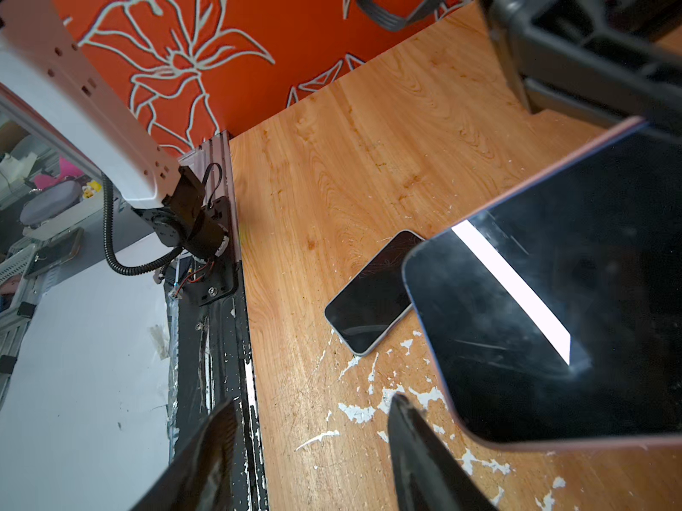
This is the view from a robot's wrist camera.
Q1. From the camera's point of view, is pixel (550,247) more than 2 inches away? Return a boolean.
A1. true

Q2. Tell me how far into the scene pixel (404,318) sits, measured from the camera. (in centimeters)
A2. Approximately 33.7 centimeters.

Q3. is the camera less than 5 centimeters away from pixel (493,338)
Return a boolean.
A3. false

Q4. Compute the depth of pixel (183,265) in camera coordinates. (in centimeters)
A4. That's 46.6 centimeters.

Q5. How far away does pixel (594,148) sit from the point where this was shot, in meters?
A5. 0.093 meters.

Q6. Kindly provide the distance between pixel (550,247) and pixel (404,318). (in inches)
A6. It comes to 9.8 inches.

